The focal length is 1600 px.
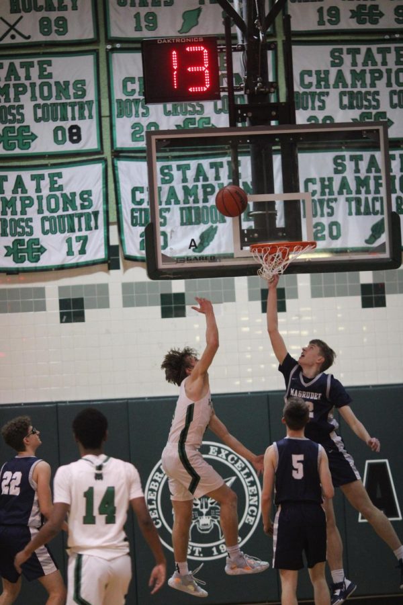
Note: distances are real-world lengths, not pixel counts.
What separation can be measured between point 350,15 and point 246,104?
4.92 metres

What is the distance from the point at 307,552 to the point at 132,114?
7138 mm

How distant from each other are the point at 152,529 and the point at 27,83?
8783 millimetres

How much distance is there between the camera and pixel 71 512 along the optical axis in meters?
9.95

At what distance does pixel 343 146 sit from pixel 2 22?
5.81 m

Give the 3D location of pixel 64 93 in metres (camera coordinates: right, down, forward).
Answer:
(-1.52, -2.32, 17.82)

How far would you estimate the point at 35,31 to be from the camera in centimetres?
1786

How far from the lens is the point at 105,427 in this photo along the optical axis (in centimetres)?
1012

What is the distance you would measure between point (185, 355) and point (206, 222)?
1544mm

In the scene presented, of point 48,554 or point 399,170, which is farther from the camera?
point 399,170

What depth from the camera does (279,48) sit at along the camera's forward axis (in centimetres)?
1816

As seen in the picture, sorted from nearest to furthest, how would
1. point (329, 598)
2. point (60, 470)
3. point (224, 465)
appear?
point (60, 470)
point (329, 598)
point (224, 465)

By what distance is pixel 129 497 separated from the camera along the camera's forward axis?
32.9 ft

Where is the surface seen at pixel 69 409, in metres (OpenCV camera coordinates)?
(-1.43, 1.16, 17.43)

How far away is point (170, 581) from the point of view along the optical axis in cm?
1401

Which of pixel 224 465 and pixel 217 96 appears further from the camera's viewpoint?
pixel 224 465

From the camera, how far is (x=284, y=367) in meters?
14.1

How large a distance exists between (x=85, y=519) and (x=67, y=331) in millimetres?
8091

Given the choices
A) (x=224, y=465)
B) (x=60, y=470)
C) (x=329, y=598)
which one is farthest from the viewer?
(x=224, y=465)

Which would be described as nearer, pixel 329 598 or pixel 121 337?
pixel 329 598

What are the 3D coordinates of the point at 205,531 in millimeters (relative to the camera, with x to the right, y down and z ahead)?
(47, 2488, 17454)

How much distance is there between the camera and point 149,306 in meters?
17.8

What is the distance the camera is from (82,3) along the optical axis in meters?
17.9
